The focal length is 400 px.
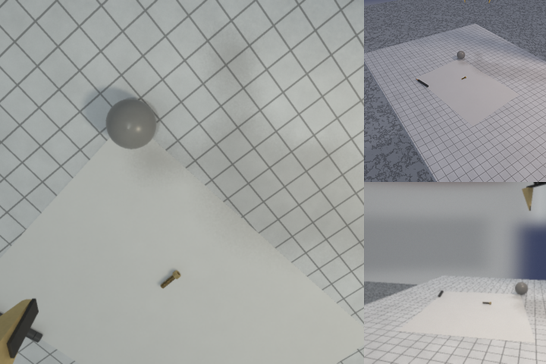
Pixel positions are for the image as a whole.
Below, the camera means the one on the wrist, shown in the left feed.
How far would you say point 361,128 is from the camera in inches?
15.65

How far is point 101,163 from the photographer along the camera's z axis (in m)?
0.419

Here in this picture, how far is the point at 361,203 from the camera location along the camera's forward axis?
42.8 centimetres

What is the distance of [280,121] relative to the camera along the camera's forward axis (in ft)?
1.304

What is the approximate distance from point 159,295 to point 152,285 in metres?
0.017

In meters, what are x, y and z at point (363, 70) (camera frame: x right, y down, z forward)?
(0.176, -0.108, 0.377)

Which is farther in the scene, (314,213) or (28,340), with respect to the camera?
(28,340)

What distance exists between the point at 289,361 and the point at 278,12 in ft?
1.395

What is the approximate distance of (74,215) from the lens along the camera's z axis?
442 mm

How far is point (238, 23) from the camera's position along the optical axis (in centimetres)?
36.5

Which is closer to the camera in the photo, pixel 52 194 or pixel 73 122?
pixel 73 122

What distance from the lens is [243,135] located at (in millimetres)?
404

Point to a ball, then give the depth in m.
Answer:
[130,124], 0.355 m

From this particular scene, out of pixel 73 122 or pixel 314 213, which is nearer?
pixel 73 122

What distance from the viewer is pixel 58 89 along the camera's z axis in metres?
0.393

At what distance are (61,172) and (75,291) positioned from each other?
0.499 feet

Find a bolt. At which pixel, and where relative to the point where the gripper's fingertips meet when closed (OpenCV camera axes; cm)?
(170, 279), offset (-2.7, 8.0, 35.0)

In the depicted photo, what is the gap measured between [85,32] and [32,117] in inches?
3.95

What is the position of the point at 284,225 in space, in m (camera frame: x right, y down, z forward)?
(0.116, 0.049, 0.441)
